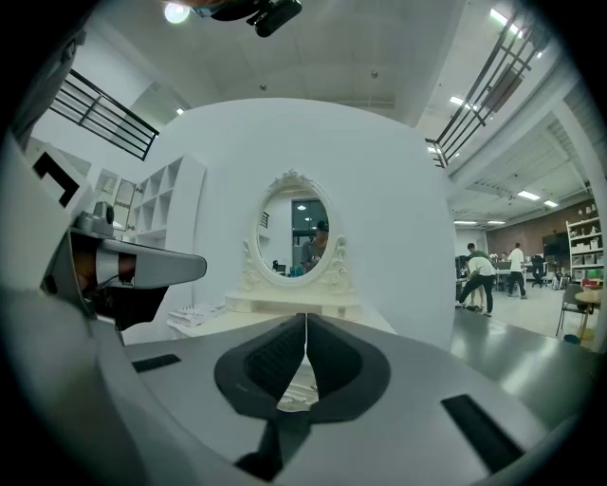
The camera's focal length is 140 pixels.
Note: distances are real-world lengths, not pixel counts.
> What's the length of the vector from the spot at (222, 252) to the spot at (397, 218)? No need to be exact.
Around 115 centimetres, point to point.
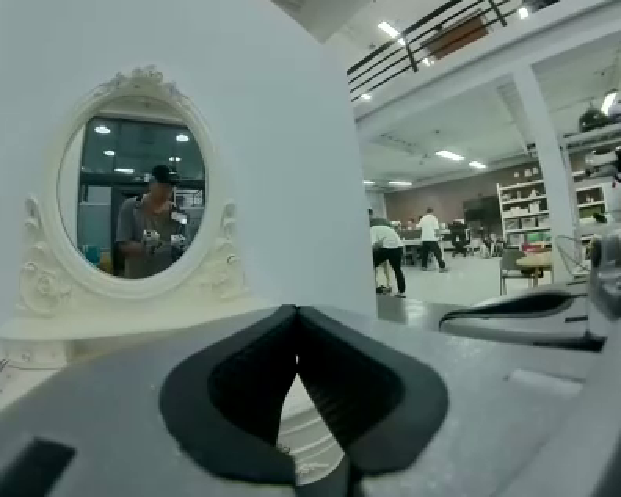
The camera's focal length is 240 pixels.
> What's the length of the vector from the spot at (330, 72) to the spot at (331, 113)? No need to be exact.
Around 29 centimetres, point to point.
